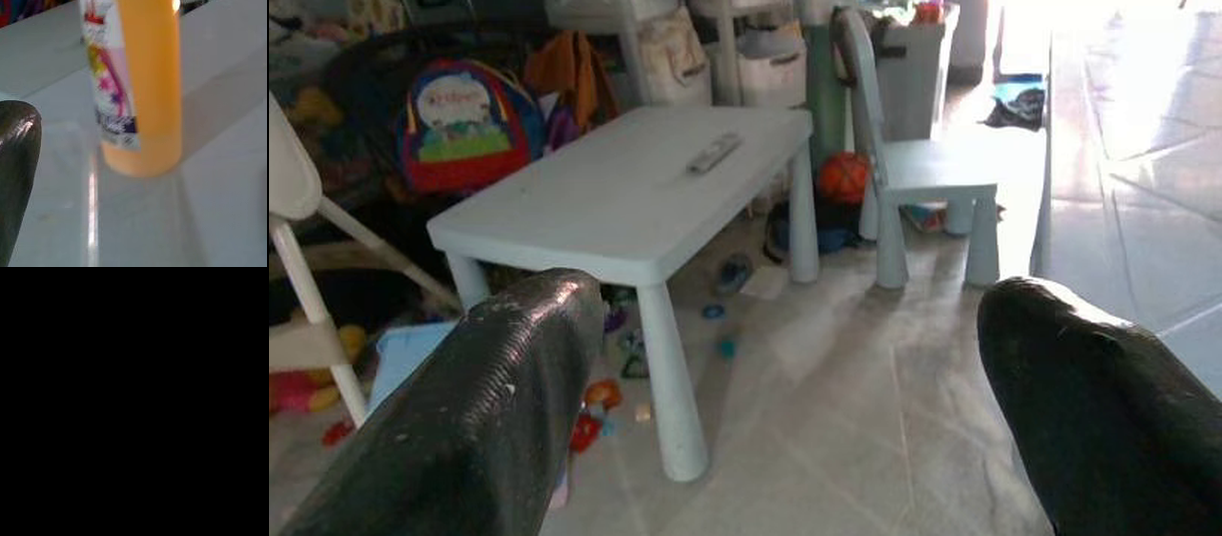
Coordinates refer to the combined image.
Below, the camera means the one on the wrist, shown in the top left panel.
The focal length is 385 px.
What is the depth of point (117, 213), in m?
0.214
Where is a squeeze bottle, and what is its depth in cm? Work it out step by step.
Position in the image: (127, 24)
Edges: (81, 25), (178, 21)
Size in the image = sqrt((178 - 81)^2 + (25 - 21)^2) = 97 px
Real size: about 5.2 cm
Depth = focal length * real size / size in the image = 385 * 5.2 / 97 = 20.6 cm
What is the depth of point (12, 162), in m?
0.079
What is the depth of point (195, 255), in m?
0.186
